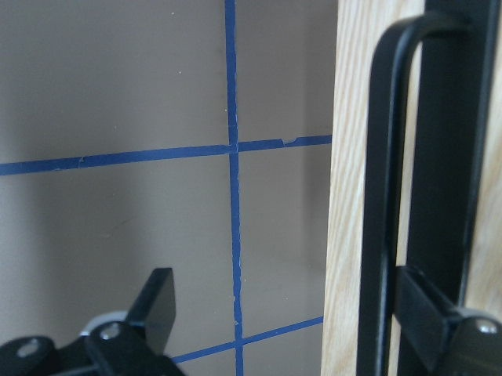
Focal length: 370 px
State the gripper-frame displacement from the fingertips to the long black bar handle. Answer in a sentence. In gripper coordinates, the offset from the fingertips to the long black bar handle is 3.4 cm to the right, 9.0 cm up and 2.3 cm back.
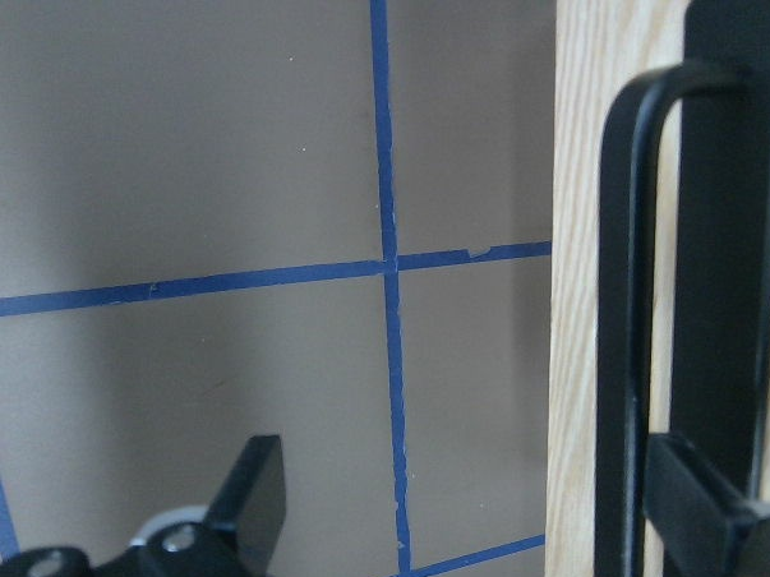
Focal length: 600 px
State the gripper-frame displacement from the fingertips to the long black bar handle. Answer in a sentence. In gripper coordinates, the offset from the fingertips to the long black bar handle is 3.4 cm to the right, 8.3 cm up and 1.9 cm back.
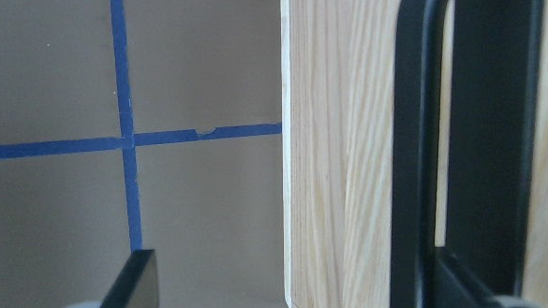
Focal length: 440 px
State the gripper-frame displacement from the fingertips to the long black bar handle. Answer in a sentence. In gripper coordinates, the offset from the fingertips to the long black bar handle is 3.4 cm to the right, 8.0 cm up and 2.3 cm back.
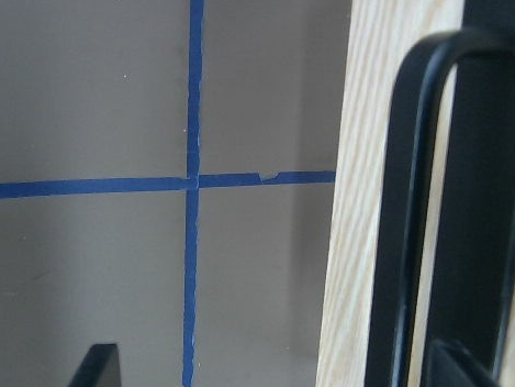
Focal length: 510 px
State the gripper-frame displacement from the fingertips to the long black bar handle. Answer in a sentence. In gripper coordinates, the offset from the fingertips to the long black bar handle is 3.3 cm to the right, 8.1 cm up and 1.9 cm back.
